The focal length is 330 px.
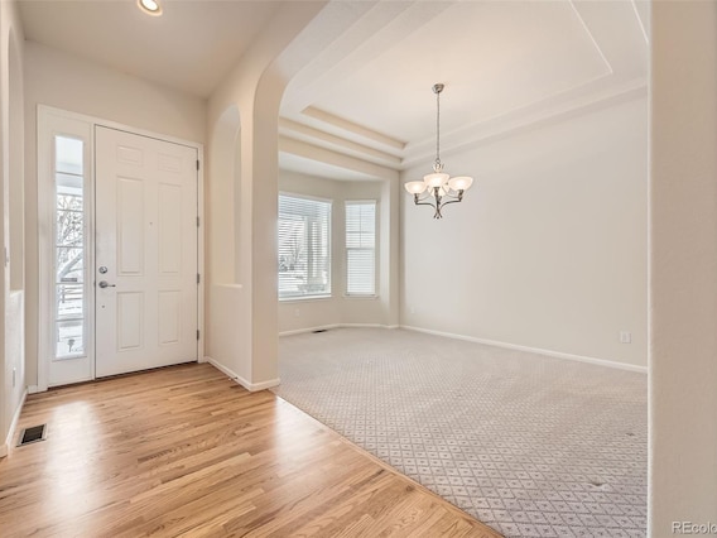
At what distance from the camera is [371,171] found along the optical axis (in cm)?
574

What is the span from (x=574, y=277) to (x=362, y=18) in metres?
3.71

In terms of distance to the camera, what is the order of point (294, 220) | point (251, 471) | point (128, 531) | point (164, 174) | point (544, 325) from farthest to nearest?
point (294, 220) > point (544, 325) > point (164, 174) > point (251, 471) > point (128, 531)

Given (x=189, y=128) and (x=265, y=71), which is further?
(x=189, y=128)

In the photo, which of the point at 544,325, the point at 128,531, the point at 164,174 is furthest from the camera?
the point at 544,325

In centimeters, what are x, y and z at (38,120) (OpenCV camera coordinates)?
(-281, -130, 279)

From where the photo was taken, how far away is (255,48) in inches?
111

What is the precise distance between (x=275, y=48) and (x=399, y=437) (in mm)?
3040

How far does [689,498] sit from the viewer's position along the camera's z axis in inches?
37.1

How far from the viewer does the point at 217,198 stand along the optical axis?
3.71 metres

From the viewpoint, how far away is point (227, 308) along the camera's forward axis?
337cm

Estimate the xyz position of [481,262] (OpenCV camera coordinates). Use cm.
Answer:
(184, -10, 496)

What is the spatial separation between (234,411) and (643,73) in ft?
16.0

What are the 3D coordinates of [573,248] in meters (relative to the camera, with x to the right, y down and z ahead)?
(2.65, -0.26, 4.12)

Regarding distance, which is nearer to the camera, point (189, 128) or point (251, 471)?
point (251, 471)

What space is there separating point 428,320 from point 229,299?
11.5ft

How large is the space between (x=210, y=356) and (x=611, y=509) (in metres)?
3.62

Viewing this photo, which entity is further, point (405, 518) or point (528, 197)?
point (528, 197)

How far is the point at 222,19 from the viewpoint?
8.47ft

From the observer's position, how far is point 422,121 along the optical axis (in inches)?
179

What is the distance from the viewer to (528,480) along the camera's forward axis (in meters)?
1.75

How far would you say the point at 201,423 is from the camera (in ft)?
7.52

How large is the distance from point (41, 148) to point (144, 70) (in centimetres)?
119
